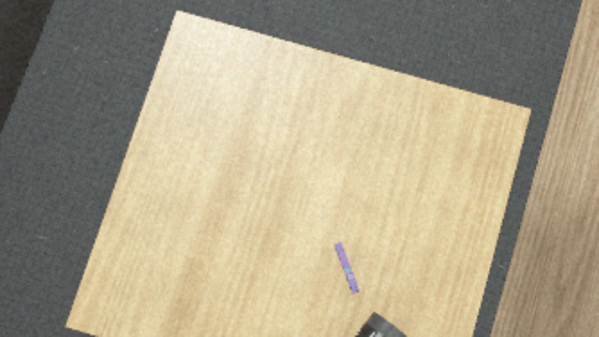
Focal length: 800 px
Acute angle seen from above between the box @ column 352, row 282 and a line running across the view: 70 degrees
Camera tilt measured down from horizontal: 77 degrees
